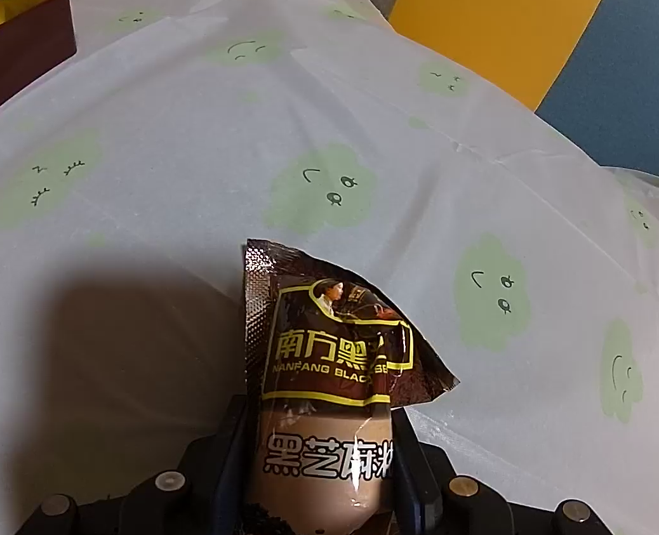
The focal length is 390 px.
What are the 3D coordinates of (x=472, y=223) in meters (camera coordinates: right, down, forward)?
(0.077, -0.025, 0.200)

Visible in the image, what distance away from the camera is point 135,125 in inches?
7.11

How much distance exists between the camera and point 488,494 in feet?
0.227

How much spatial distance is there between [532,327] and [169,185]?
0.184m

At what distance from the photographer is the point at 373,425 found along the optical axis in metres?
0.090

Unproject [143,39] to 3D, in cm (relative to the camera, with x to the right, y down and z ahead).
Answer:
(-14.0, -18.2, 23.9)

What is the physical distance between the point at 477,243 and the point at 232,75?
0.587 feet

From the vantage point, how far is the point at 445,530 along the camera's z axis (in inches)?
2.54

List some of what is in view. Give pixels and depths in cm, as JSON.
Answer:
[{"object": "dark brown black-sesame sachet", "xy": [324, 371], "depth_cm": 9.6}, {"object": "white tablecloth", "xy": [166, 131], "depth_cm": 18.2}]

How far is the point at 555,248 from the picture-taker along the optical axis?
0.211 m

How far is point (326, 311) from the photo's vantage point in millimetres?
108

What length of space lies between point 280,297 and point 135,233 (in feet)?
0.246

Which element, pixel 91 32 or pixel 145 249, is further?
pixel 91 32

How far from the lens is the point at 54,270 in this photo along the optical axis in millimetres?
127

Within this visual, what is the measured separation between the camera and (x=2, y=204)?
0.136 m

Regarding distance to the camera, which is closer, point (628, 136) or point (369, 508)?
point (369, 508)

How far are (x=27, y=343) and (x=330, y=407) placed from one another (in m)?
0.113

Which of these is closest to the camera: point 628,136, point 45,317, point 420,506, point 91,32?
point 420,506
